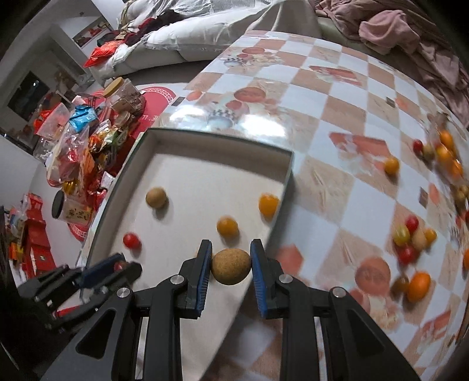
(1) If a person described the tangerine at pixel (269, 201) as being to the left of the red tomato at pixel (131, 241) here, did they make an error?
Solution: Yes
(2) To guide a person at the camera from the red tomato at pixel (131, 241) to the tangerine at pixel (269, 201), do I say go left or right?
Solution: Right
